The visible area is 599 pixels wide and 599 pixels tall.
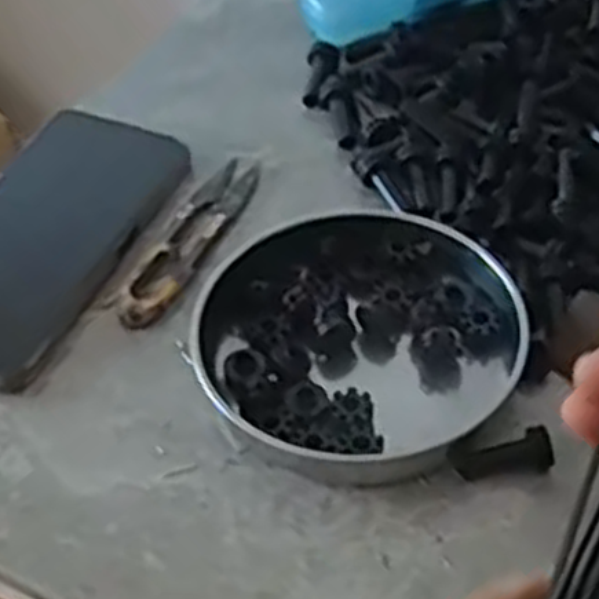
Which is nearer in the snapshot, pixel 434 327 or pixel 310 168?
pixel 434 327

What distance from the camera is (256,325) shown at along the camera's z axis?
484mm

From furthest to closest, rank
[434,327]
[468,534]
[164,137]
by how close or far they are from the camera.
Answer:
[164,137] > [434,327] > [468,534]

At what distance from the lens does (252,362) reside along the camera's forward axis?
467 millimetres

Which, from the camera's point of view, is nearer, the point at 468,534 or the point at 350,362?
the point at 468,534

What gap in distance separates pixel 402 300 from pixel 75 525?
0.577 feet

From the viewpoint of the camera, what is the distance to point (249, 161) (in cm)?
57.7

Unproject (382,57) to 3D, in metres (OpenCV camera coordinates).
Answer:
(0.049, -0.136, 0.615)

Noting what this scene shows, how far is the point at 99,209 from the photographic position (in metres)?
0.55

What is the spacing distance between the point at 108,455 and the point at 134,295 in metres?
0.09

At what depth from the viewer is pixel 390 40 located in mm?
623

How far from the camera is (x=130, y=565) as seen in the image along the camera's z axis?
0.41m

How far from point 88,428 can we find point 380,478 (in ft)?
0.42

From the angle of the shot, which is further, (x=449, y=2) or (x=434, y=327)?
(x=449, y=2)

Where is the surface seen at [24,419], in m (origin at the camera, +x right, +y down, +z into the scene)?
(-0.119, 0.054, 0.472)

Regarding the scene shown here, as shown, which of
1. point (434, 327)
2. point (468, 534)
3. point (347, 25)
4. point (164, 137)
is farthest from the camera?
point (347, 25)

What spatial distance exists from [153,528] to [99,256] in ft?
0.52

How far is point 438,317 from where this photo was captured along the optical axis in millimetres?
476

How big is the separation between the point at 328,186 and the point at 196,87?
107mm

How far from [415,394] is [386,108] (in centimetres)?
18.6

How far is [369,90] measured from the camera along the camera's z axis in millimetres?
604

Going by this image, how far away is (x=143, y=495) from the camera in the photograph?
43.5cm

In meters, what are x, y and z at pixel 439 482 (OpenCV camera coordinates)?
(0.059, 0.077, 0.428)
